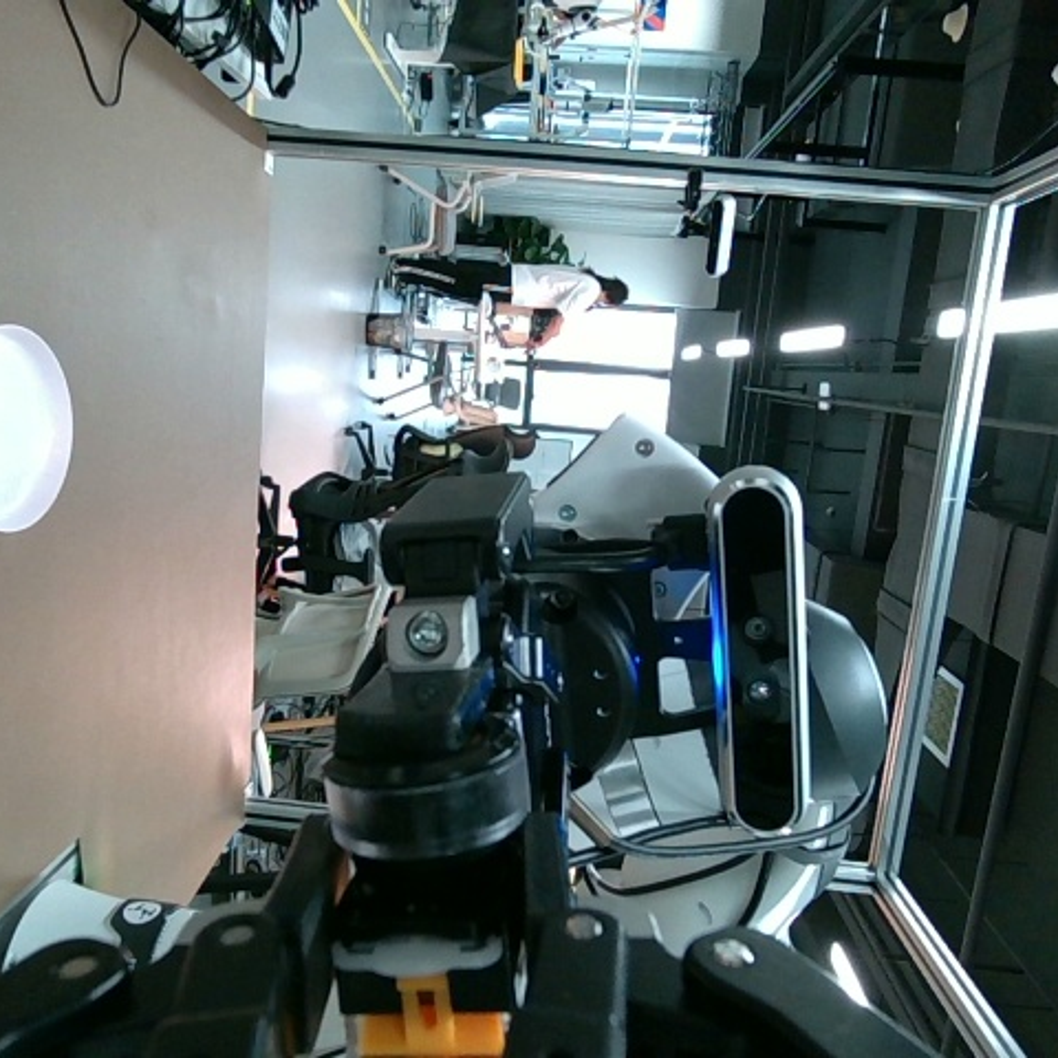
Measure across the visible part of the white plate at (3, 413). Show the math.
Real span ~ 18.0 cm
Edge pixels: (1, 327), (1, 530)
Span in pixels = 530 - 327 = 203 px
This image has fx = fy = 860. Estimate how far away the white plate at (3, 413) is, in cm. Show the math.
Distance = focal length * real span / span in pixels = 860 * 18.0 / 203 = 76.3 cm
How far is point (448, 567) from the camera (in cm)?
17.3
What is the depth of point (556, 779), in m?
0.22
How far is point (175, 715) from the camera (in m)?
1.22
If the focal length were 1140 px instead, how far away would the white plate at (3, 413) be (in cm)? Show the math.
Distance = focal length * real span / span in pixels = 1140 * 18.0 / 203 = 101.1 cm
